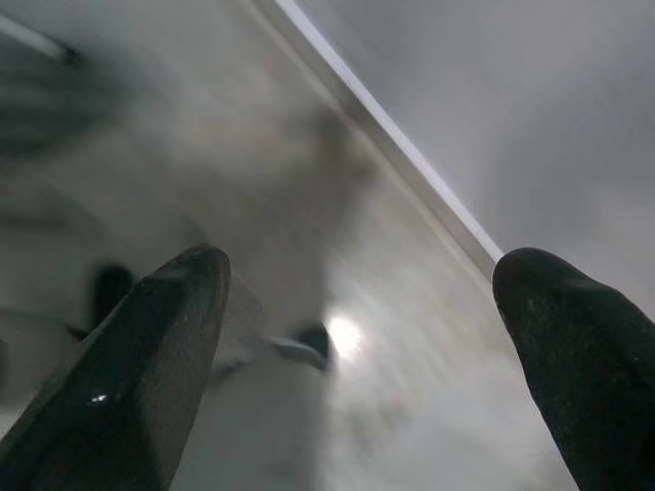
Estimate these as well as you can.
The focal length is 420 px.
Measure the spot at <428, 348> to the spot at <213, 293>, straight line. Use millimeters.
They're about 579 mm apart.
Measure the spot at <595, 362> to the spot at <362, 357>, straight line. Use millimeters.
They're about 576 mm apart.
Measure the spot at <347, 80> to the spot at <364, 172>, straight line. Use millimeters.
They're about 137 mm apart.
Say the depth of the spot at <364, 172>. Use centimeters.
62.5 cm or so.
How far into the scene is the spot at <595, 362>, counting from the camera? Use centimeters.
It's about 6.5 cm away.
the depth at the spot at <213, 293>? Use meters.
About 0.086 m.
